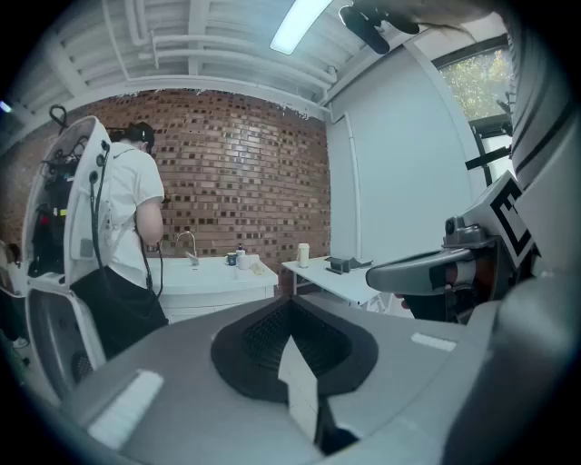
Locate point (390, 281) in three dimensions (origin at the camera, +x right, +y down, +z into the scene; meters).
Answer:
(0.093, 0.049, 0.106)

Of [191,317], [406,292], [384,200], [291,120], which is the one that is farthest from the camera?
[291,120]

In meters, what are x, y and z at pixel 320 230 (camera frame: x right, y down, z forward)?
(0.333, 0.003, 1.525)

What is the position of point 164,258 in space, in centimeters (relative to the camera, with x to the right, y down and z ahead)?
(-98.5, 22.4, 83.8)

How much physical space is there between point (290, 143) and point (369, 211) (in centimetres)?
105.6

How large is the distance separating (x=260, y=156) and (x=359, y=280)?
1.29 m

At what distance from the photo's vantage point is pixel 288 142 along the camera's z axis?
4.304 feet

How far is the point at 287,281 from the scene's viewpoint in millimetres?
1348

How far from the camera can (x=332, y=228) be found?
5.159ft

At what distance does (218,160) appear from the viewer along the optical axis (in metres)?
1.01

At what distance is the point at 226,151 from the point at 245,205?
520mm

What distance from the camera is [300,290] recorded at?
1306 mm

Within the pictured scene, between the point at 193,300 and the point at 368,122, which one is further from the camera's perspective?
the point at 368,122

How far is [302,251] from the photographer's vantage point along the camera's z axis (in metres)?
1.05

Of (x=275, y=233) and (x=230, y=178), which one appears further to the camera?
(x=275, y=233)

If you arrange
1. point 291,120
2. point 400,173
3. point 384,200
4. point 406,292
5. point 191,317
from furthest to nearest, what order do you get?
point 291,120 > point 384,200 > point 400,173 > point 191,317 > point 406,292

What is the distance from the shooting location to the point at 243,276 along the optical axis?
0.78 m

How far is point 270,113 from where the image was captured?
47.38 inches

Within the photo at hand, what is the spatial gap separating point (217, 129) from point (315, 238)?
146.1 centimetres

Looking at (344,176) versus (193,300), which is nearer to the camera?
(193,300)

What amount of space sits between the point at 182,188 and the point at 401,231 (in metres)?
1.74

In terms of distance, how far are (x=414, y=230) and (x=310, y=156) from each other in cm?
125.9

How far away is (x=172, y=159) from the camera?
2.727 feet
